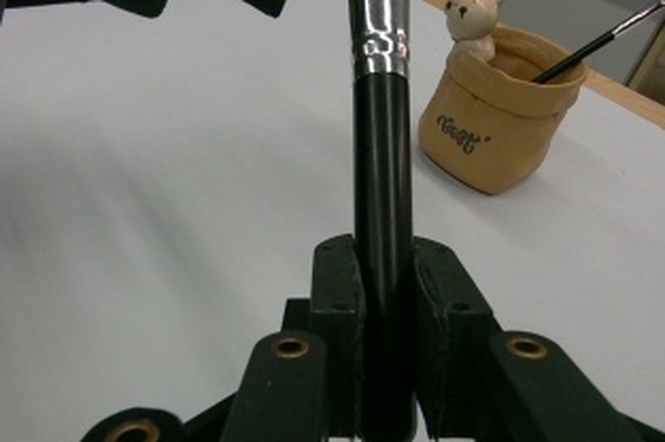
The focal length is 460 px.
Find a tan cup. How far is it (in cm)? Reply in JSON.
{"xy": [493, 113], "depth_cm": 26.0}
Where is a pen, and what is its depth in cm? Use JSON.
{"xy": [557, 71], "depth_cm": 27.0}
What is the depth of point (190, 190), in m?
0.27
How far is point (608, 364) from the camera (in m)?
0.22
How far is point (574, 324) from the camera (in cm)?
23.3
